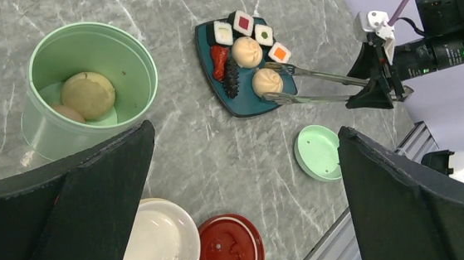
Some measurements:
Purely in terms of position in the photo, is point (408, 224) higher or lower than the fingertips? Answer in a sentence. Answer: Point (408, 224) is lower in the photo.
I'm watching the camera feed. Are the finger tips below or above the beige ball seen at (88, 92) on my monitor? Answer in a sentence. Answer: In the photo, the finger tips are below the beige ball seen at (88, 92).
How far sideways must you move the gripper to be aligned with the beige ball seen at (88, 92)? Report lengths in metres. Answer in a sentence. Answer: The off-center distance of the beige ball seen at (88, 92) from the gripper centerline is 0.191 metres to the left.
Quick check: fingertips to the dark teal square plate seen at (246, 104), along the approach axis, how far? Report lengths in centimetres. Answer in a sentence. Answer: Along the tool axis, the dark teal square plate seen at (246, 104) sits beyond the tool tip by 25.7 centimetres.
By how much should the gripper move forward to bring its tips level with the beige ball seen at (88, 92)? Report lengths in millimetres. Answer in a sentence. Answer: Along where the gripper points, the separation between its tips and the beige ball seen at (88, 92) is 154 millimetres.
